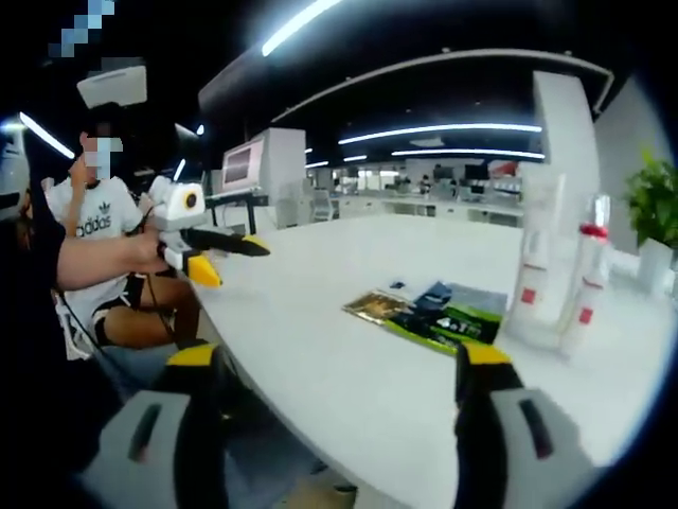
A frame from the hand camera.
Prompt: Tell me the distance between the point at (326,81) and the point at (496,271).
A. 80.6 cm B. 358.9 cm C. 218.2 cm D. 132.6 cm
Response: B

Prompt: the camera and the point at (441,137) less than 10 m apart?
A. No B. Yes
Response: B

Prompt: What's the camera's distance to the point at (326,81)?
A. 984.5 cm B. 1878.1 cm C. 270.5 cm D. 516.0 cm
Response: C

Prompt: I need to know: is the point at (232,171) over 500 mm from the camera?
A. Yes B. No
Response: A

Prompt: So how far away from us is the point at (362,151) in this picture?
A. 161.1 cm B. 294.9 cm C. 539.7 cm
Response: C

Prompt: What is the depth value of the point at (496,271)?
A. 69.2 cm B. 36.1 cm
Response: B

